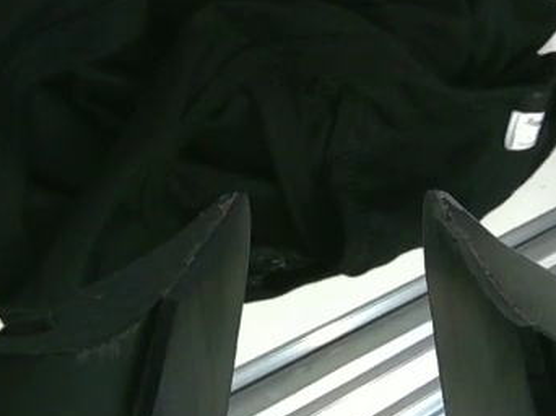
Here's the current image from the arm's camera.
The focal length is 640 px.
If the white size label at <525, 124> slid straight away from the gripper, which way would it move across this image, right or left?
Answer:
right
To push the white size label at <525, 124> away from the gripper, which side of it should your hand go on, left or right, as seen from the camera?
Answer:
left
